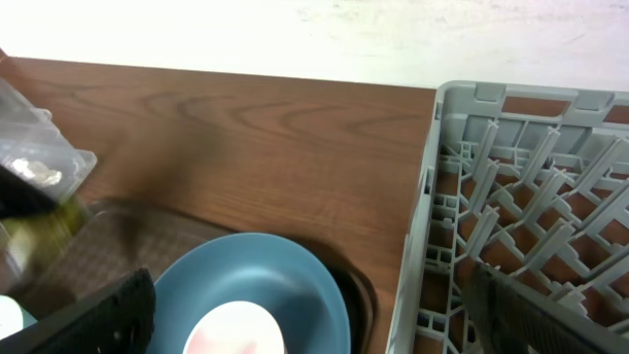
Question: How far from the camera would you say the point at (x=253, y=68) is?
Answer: Maybe 60.0 centimeters.

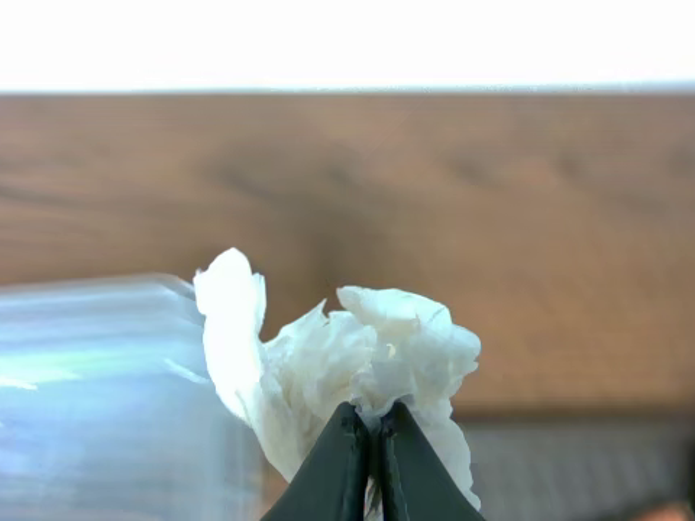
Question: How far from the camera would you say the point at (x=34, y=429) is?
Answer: Maybe 29.4 centimeters.

